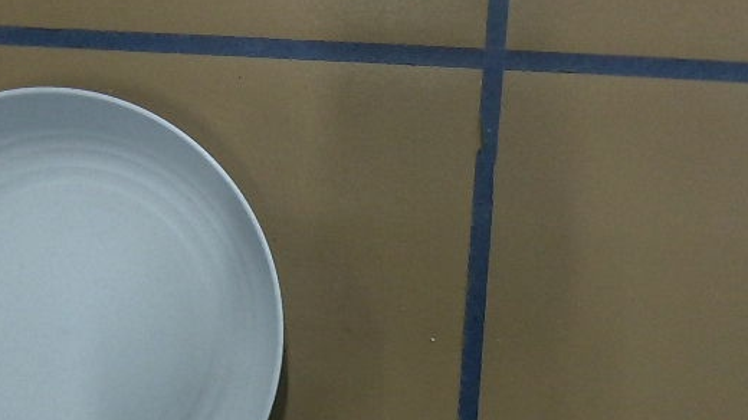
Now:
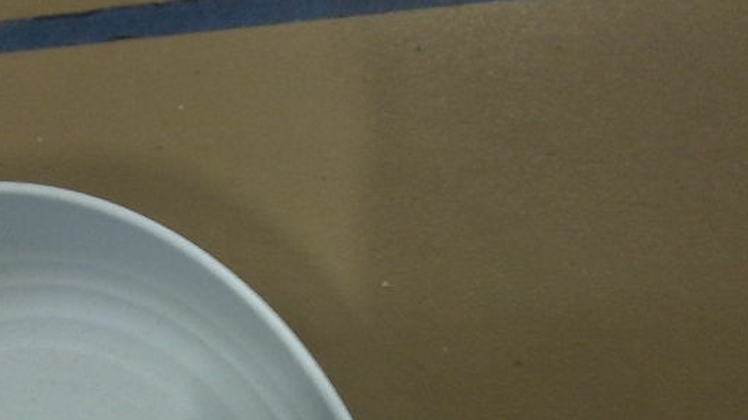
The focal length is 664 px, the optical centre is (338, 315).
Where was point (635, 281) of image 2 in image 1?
[349, 197]
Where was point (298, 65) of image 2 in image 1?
[203, 76]
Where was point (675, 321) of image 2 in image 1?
[364, 216]
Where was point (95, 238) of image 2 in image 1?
[97, 151]
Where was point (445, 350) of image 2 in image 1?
[263, 222]
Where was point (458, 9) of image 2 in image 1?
[282, 60]
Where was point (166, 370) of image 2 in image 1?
[126, 221]
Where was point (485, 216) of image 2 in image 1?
[286, 161]
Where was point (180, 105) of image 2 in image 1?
[141, 89]
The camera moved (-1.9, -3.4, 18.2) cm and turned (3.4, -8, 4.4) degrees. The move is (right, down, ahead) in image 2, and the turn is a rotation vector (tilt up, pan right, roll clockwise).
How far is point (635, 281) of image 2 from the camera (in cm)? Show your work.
In image 1: (349, 197)
Lens distortion: small
Corrected for the turn = (349, 197) rotated by (-3.4, 8, -4.4) degrees = (434, 232)
Disparity in x = 434 − 635 = -201 px
Pixels from centre = 434 − 338 = 96 px
Depth = (focal length × move right − pixels from centre × move ahead) ÷ disparity = (664 × (-1.9) − 96 × 18.2) ÷ (-201) = (-1261.6 − 1747.2) ÷ (-201) = -3008.8 ÷ (-201) = 15.0 cm
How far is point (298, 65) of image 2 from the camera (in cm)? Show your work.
In image 1: (203, 76)
Lens distortion: small
Corrected for the turn = (203, 76) rotated by (-3.4, 8, -4.4) degrees = (283, 131)
Disparity in y = 131 − 65 = 66 px
Pixels from centre = 131 − 315 = -184 px
Depth = (focal length × move down − pixels from centre × move ahead) ÷ disparity = (664 × (-3.4) − (-184) × 18.2) ÷ 66 = (-2257.6 − (-3348.8)) ÷ 66 = 1091.2 ÷ 66 = 16.5 cm
